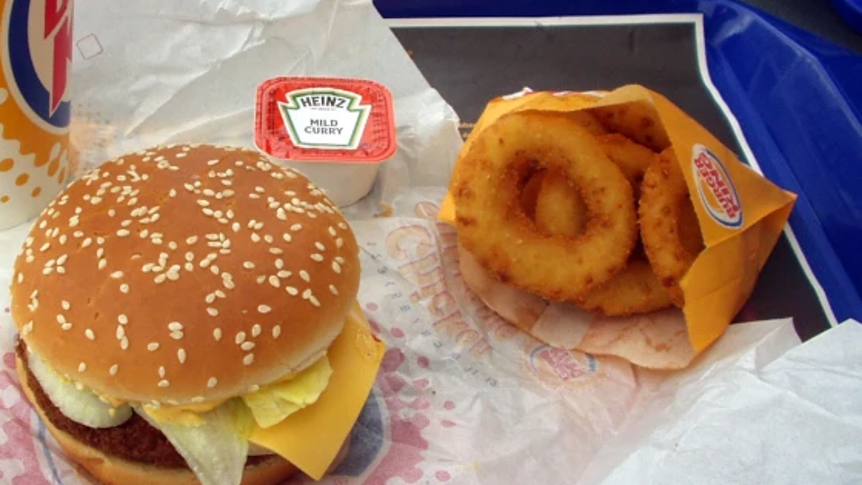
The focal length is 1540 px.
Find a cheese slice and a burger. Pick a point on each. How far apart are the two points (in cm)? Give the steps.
Cheese slice: pixel (333, 404), depth ≈ 46.9 cm
Burger: pixel (193, 324), depth ≈ 44.8 cm
Difference in the image plane ≈ 4.9 cm
Depth difference = 46.9 - 44.8 = 2.1 cm
Total distance = sqrt(difference in the image plane^2 + depth difference^2) = sqrt(4.9^2 + 2.1^2) = 5.3 cm
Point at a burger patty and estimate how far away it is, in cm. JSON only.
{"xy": [116, 436], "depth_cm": 46.2}
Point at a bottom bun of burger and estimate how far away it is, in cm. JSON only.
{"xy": [147, 473], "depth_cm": 45.9}
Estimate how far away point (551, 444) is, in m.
0.486
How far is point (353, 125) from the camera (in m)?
0.567
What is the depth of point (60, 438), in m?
0.467
